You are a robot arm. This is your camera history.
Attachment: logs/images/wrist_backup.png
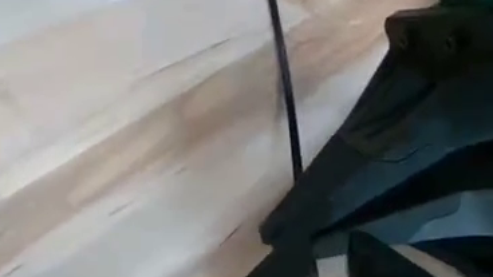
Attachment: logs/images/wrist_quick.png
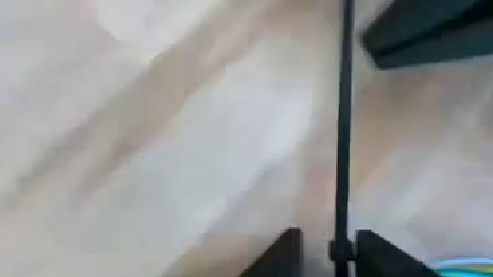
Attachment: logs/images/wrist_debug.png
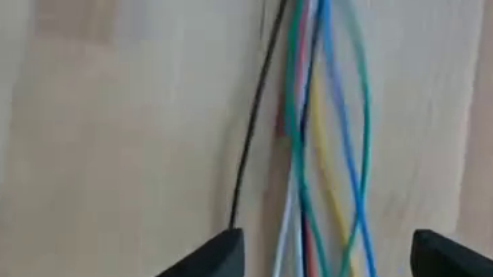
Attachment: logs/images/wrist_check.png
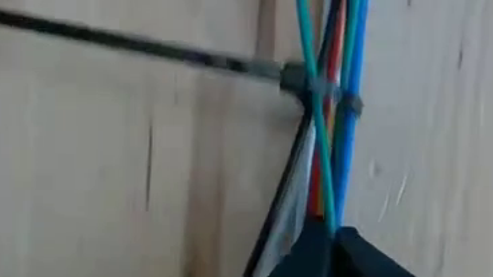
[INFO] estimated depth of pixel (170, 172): 0.100 meters
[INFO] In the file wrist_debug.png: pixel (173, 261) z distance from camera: 0.160 meters
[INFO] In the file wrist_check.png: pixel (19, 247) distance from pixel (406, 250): 0.088 meters
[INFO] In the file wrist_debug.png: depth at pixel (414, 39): 0.179 meters
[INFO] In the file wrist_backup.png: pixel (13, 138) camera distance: 0.138 meters
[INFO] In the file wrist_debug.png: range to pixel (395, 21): 0.178 meters
